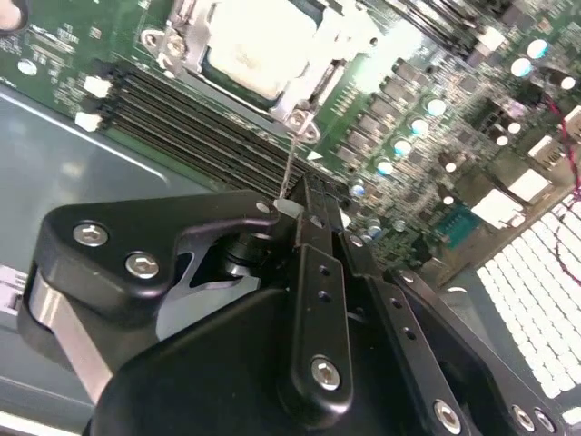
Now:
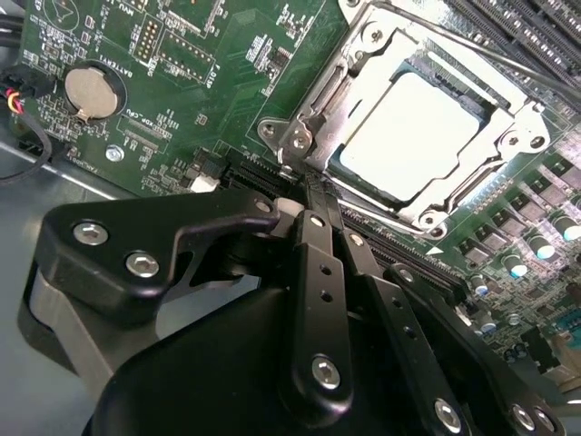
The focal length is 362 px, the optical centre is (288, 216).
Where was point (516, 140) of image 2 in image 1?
[352, 39]
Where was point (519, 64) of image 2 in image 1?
out of view
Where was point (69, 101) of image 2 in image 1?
out of view
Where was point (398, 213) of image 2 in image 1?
[271, 114]
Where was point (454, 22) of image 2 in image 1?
out of view
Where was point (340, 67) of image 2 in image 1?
out of view
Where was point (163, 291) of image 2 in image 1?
on the gripper
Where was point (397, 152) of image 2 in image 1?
[253, 52]
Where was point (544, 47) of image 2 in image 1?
out of view
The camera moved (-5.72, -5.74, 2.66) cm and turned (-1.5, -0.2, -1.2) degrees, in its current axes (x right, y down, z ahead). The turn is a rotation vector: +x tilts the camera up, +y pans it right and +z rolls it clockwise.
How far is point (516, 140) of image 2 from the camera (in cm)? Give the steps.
Match in image 1: (352, 39)
Lens distortion: small
Corrected for the turn = (352, 39) rotated by (1.5, 0.2, 1.2) degrees = (358, 28)
Disparity in x = 358 - 516 = -158 px
Pixels from centre = 358 - 288 = 70 px
Depth = (focal length * move right - pixels from centre * move ahead) / disparity = (362 * (-5.72) - 70 * 2.66) / (-158) = (-2070.64 - 186.2) / (-158) = -2256.84 / (-158) = 14.3 cm
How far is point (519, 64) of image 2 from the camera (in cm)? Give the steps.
Match in image 1: out of view, so can't triangulate
Depth: about 12.7 cm
